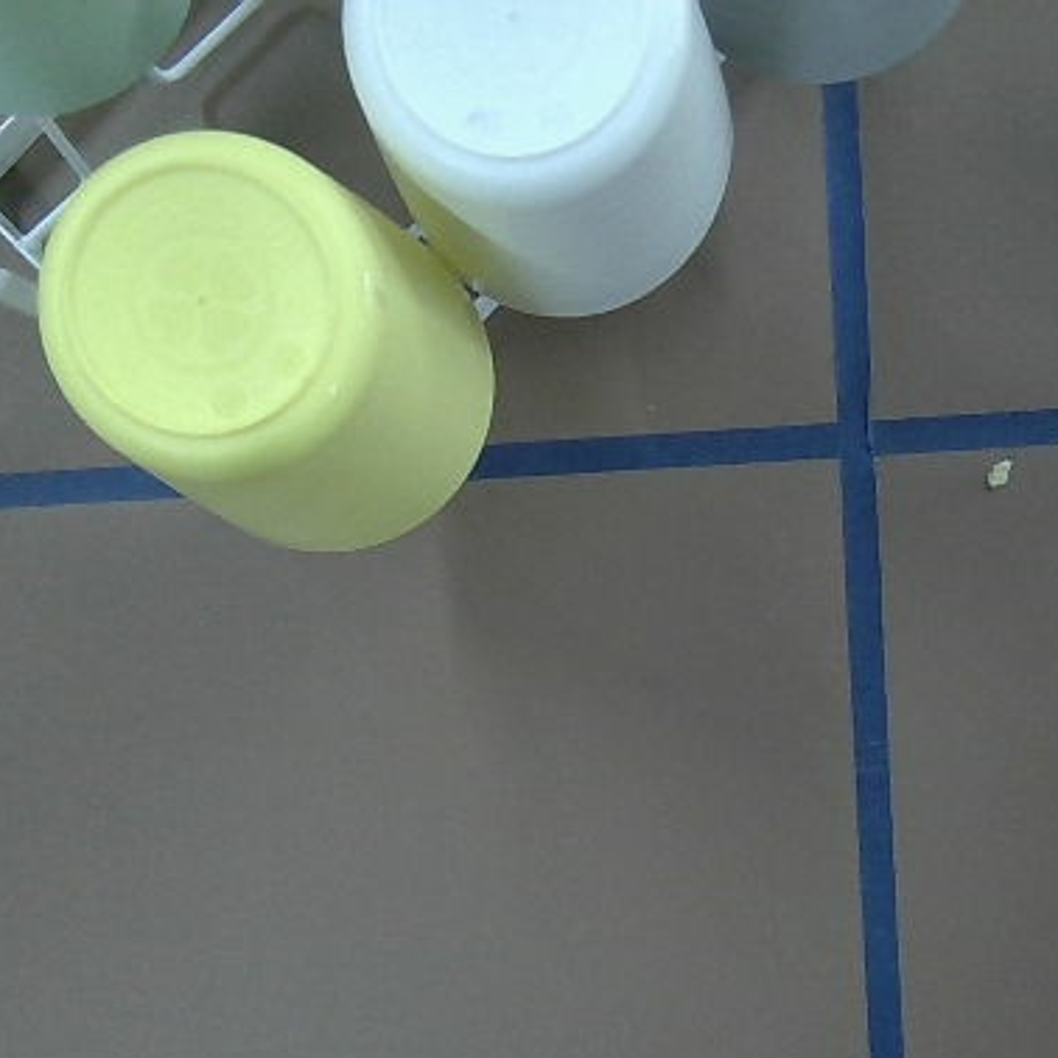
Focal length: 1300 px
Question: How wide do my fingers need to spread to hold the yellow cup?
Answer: roughly 5.7 cm

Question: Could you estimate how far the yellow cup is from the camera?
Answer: roughly 21.3 cm

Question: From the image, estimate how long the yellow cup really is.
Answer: roughly 9.4 cm

